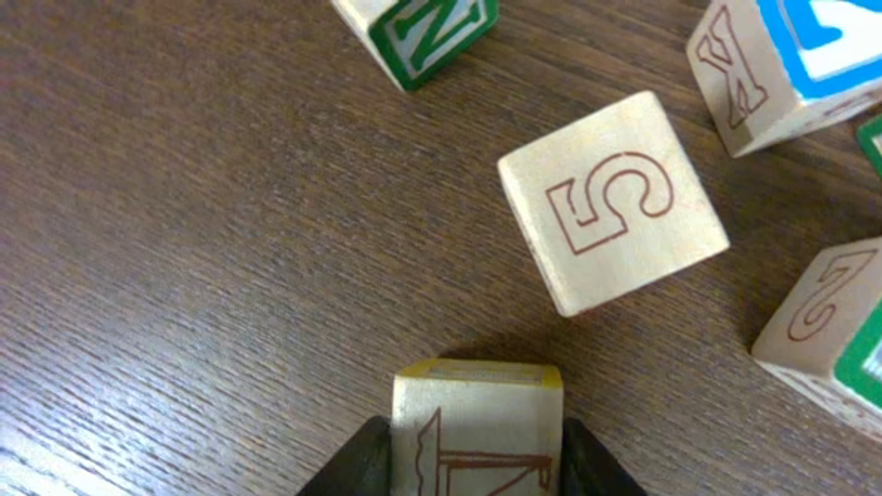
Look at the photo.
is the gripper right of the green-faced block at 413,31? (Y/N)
Y.
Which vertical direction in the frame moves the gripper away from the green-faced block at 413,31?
Down.
